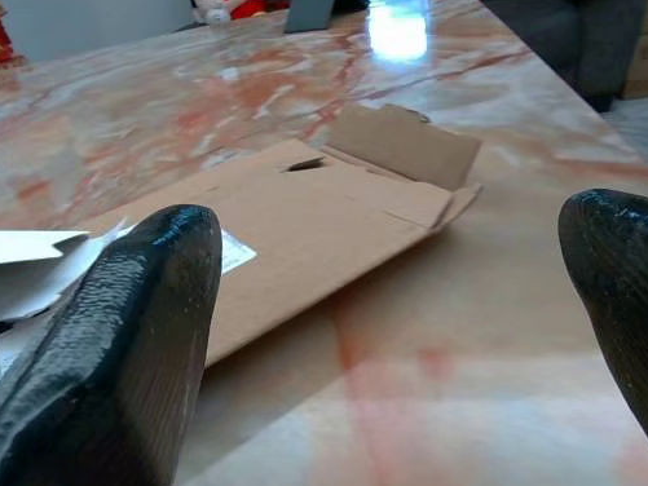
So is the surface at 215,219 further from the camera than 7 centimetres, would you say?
yes
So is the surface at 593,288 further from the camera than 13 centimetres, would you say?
no
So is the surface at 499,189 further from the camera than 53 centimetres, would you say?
no
